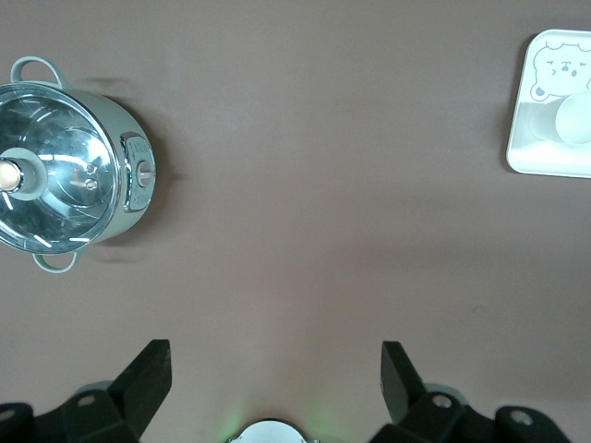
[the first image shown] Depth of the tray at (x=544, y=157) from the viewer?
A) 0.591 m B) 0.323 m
A
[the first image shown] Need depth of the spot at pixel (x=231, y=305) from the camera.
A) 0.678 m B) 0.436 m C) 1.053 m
A
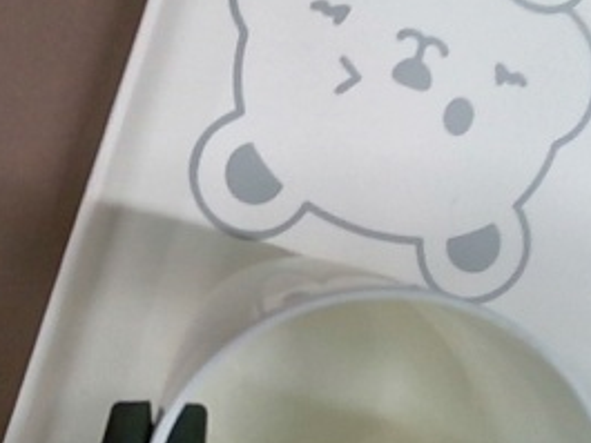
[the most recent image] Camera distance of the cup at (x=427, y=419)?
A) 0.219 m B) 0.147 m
A
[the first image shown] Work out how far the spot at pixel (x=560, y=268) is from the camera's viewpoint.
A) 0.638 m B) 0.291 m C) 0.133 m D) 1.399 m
A
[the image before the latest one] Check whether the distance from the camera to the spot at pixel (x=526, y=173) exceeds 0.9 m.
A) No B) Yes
A
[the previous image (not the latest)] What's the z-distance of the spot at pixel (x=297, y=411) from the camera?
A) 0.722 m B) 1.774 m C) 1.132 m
A
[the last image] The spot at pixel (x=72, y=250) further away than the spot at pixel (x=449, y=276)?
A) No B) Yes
A
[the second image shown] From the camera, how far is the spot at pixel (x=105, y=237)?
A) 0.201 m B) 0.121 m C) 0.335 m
A
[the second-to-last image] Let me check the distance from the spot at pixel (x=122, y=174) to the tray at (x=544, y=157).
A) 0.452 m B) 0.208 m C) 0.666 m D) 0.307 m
C
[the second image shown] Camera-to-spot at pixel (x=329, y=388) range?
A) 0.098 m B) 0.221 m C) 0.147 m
B
